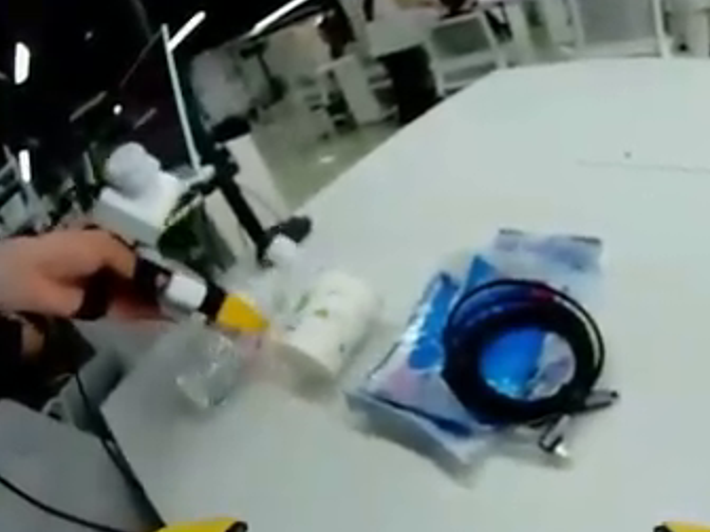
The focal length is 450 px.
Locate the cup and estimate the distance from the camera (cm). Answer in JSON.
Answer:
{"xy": [330, 319], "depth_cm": 35.2}

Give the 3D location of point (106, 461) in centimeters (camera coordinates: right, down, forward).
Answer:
(-29.4, 20.6, 41.8)

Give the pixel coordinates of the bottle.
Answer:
(212, 366)

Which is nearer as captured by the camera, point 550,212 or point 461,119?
point 550,212

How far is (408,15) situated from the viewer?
118.43 inches

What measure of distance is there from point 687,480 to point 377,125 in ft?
13.852

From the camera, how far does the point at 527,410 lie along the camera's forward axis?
0.768 feet

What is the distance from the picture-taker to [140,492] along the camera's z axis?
1.280 feet

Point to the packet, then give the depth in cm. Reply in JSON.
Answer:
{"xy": [413, 385], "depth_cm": 26.9}

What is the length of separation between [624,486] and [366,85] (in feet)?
13.696

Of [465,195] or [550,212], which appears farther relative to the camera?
[465,195]

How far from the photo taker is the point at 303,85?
487.6cm

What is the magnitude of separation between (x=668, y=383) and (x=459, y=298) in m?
0.162

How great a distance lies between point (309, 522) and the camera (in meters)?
0.261

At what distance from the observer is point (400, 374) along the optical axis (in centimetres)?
28.8

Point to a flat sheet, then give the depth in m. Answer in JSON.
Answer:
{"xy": [700, 167], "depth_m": 0.378}

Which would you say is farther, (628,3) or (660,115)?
(628,3)

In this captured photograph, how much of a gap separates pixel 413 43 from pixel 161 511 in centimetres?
341.6

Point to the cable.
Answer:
(522, 347)

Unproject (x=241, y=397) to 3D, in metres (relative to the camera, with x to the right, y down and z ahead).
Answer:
(-0.112, 0.123, 0.408)

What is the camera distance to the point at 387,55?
3257 millimetres

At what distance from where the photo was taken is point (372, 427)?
0.307 metres
